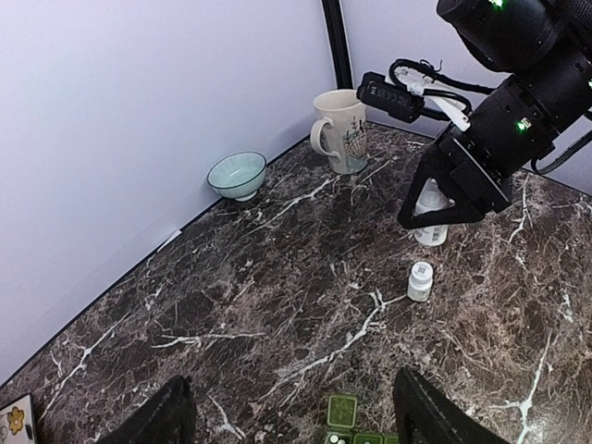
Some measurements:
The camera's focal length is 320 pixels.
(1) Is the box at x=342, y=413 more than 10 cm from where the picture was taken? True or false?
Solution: True
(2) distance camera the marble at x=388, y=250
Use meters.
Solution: About 0.437 m
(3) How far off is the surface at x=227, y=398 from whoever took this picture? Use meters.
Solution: About 0.330 m
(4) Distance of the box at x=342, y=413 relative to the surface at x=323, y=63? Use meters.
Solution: About 0.723 m
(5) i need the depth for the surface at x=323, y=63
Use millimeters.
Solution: About 706 mm
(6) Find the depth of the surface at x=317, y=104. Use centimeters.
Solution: About 52.7 cm
